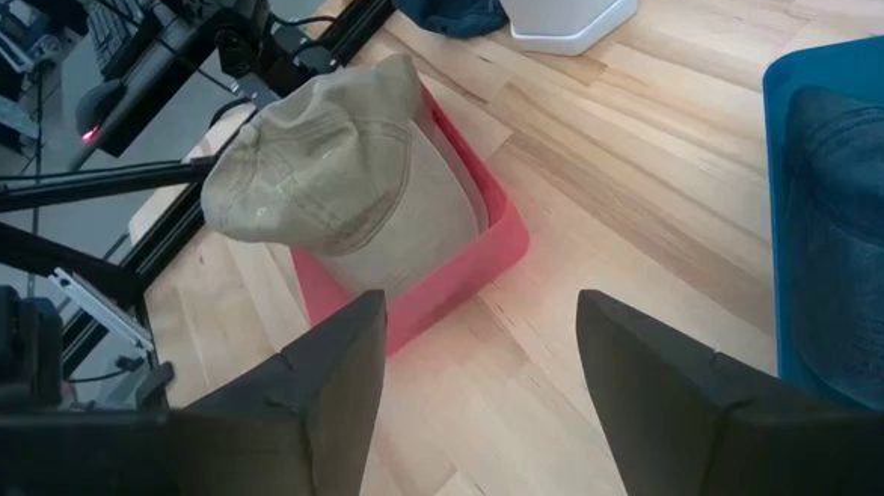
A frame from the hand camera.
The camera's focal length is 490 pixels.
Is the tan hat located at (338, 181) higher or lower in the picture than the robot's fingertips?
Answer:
Higher.
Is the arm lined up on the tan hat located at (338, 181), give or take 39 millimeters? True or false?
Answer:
False.
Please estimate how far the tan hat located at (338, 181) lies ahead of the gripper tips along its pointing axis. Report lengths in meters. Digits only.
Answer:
0.252
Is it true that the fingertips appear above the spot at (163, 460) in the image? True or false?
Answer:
True.
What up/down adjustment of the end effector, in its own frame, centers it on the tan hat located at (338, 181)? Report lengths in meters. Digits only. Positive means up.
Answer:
-0.039
